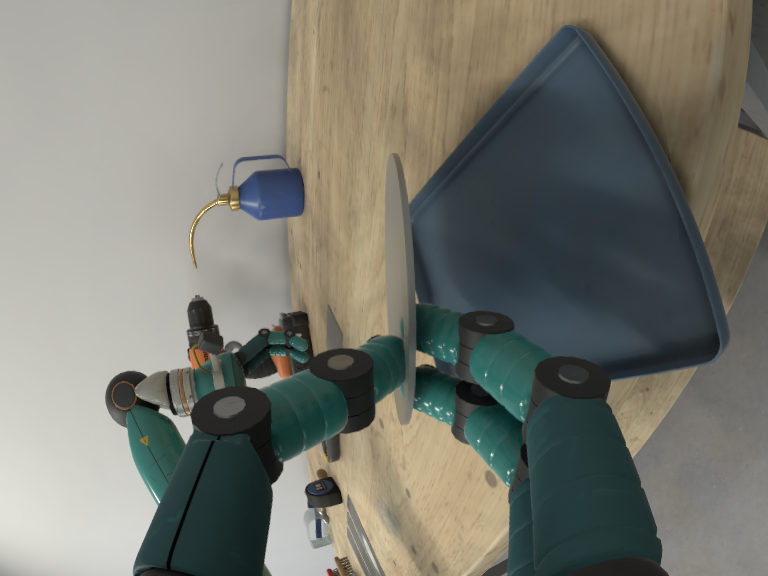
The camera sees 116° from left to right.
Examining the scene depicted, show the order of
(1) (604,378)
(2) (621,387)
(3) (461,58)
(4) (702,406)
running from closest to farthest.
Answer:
1. (1) (604,378)
2. (2) (621,387)
3. (3) (461,58)
4. (4) (702,406)

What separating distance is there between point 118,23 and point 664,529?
1.853 metres

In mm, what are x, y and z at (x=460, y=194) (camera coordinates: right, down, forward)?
(41, -50, 197)

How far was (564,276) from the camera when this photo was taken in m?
0.140

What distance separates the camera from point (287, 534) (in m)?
1.382

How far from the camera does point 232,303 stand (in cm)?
75.6

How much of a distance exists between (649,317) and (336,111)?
351 millimetres

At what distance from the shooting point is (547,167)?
0.138m

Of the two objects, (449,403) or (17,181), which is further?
(17,181)

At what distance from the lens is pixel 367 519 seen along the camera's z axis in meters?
0.520

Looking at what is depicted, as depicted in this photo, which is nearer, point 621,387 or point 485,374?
point 485,374

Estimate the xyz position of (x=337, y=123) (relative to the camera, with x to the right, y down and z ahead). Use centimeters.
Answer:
(-4.8, -17.1, 36.5)

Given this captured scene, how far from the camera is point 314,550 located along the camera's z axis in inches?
62.31

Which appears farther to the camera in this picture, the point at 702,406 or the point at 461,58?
the point at 702,406

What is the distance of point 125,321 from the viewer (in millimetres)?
663

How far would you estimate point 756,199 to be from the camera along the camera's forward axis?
41.7 cm

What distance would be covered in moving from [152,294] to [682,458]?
143.1 centimetres

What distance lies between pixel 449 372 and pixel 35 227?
0.757 m

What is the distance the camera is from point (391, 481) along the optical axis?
380mm

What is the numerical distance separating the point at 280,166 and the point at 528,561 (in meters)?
0.698

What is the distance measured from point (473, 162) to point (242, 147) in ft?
1.814

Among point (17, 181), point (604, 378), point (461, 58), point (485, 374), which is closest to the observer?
point (604, 378)

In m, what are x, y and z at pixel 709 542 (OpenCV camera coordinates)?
(0.975, 0.763, 0.640)
